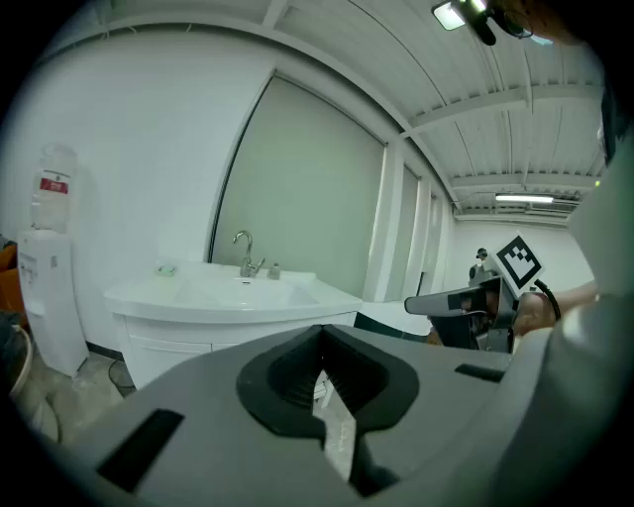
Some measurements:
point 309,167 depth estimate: 120.1 cm.
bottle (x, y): 273,269
